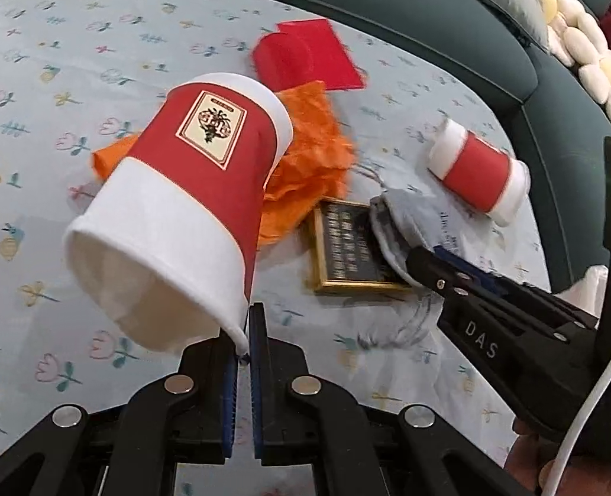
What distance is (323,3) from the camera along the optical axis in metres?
0.625

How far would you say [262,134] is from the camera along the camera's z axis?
0.391ft

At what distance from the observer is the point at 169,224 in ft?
0.279

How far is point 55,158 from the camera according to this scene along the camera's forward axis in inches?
6.73

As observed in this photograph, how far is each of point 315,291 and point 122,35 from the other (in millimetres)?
245

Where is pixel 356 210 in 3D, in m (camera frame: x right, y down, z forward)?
(0.032, -0.023, 0.222)

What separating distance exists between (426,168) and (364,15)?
1.811 ft

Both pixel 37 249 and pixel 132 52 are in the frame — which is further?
pixel 132 52

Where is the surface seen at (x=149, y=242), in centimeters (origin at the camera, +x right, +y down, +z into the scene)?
(-3.6, -0.1, 8.0)

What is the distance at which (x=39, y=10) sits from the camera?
20.8cm

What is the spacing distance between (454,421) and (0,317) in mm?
266

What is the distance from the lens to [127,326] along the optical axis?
0.374 ft

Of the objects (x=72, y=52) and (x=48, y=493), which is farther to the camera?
(x=72, y=52)

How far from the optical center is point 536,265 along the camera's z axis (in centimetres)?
29.7

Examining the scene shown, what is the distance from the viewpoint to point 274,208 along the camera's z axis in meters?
0.201

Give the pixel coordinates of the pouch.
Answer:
[395,219]

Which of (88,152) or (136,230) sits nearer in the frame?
(136,230)

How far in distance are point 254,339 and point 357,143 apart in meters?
0.203
